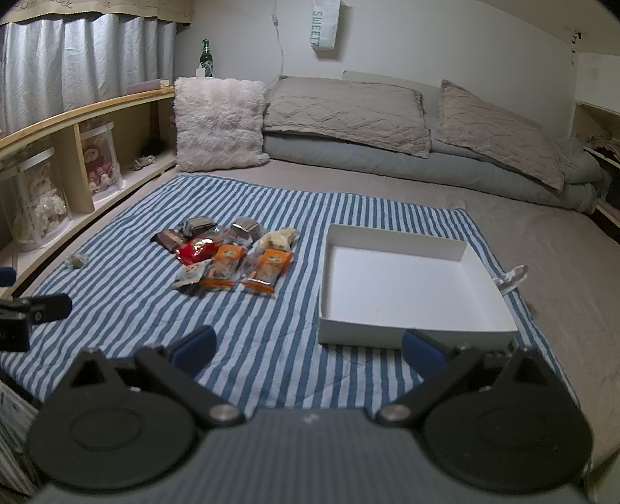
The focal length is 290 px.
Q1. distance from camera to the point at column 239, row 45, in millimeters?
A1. ~1182 mm

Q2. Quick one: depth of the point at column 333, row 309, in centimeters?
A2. ~46.2 cm

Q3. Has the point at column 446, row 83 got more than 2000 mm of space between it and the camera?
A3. No

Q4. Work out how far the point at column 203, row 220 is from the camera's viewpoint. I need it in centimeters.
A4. ~62.3 cm

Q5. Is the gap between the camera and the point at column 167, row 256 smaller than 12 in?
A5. No

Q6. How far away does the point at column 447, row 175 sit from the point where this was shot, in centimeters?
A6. ~108.5 cm

